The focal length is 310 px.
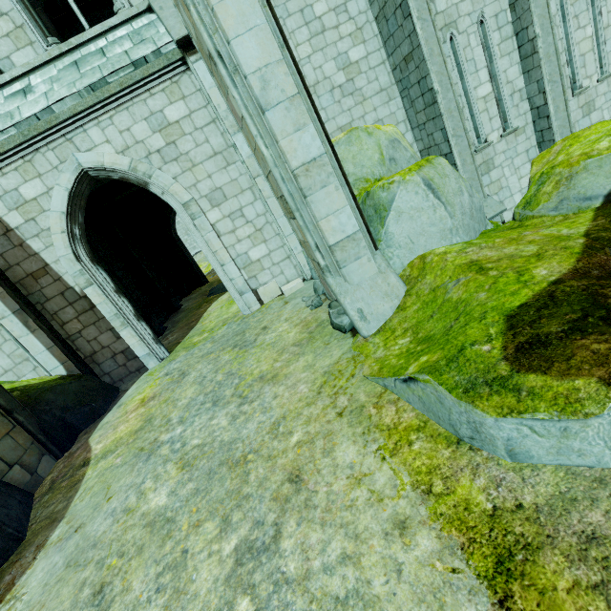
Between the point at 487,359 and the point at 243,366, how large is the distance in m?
4.13

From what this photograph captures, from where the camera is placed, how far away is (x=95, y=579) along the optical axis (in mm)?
2934

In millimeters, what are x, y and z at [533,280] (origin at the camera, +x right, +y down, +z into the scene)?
(2162, -240, 2900)

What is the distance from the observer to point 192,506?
10.3ft

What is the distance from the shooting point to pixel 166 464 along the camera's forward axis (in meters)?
4.03

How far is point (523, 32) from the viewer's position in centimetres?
815

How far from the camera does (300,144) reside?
3.78m

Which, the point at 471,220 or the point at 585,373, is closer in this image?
the point at 585,373

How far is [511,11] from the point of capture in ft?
26.8

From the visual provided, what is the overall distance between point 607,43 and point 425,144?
599 centimetres

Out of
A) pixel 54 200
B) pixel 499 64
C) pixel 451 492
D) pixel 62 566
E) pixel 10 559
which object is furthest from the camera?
pixel 499 64

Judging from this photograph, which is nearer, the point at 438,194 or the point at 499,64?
the point at 438,194

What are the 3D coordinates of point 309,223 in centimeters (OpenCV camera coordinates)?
(6, -112, 421)

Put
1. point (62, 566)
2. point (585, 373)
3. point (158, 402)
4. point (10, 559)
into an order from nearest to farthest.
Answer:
point (585, 373) → point (62, 566) → point (10, 559) → point (158, 402)

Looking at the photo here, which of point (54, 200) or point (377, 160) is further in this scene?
point (54, 200)

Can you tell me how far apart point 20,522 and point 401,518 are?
17.9ft

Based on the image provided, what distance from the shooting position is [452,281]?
370 centimetres

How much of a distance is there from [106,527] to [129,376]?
5.50 m

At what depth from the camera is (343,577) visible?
1.97 m

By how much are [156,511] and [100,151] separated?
7.38 metres

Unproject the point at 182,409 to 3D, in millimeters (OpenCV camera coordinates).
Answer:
(-2097, 1771, 5223)

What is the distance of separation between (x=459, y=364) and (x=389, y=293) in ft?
6.60

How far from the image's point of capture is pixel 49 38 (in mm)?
6723
